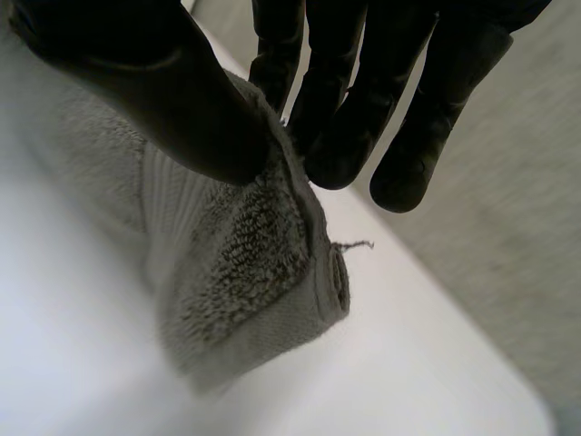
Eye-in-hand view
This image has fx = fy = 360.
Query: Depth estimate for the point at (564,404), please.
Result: About 601 mm
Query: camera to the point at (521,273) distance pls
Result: About 608 mm
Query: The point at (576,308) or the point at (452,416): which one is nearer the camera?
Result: The point at (452,416)
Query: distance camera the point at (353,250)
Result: About 615 mm
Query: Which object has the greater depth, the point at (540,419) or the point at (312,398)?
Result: The point at (540,419)
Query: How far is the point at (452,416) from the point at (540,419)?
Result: About 235 mm
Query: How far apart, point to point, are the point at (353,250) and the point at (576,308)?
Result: About 365 mm
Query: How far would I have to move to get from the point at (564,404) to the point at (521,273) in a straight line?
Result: About 230 mm
